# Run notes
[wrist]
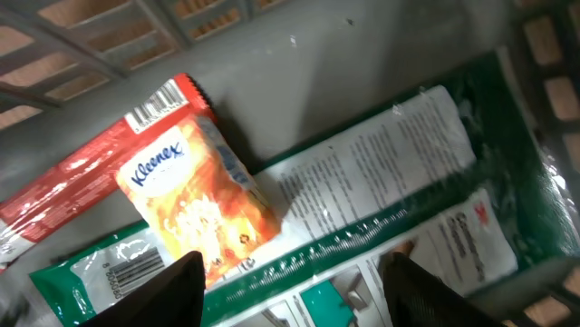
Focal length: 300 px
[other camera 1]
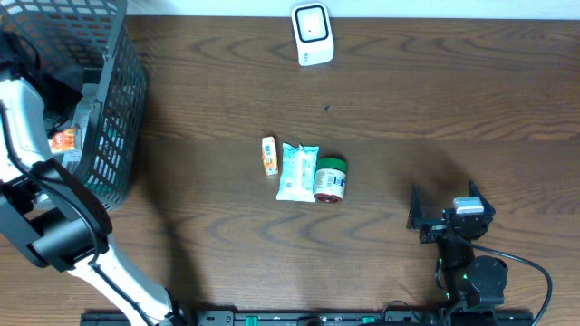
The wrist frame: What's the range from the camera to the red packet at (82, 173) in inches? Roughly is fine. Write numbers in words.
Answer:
six inches
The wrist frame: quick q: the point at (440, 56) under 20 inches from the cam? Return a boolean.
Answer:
true
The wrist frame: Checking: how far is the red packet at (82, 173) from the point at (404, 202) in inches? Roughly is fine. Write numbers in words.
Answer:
seven inches
